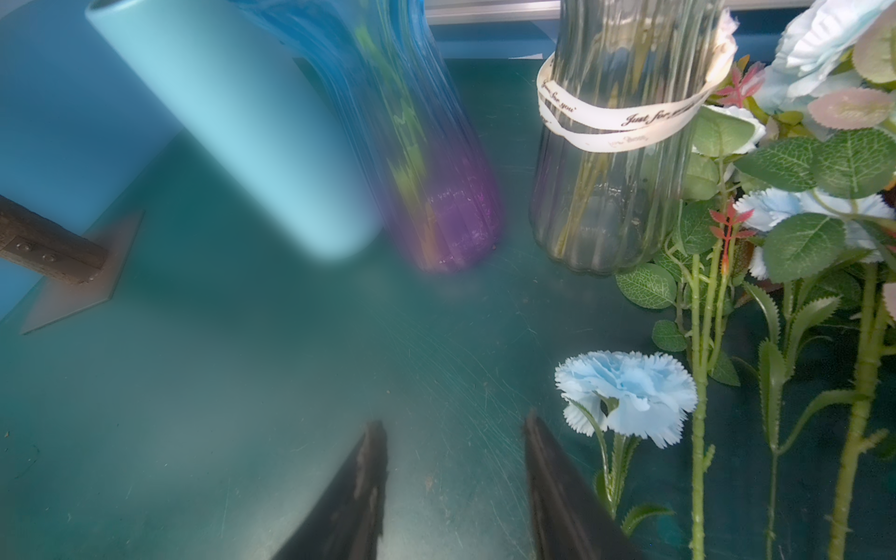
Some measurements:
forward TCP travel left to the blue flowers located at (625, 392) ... 61 mm
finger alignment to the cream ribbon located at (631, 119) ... right by 85 mm, up by 79 mm
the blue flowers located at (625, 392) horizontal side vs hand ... right
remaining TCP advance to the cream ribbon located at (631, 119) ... 100 mm
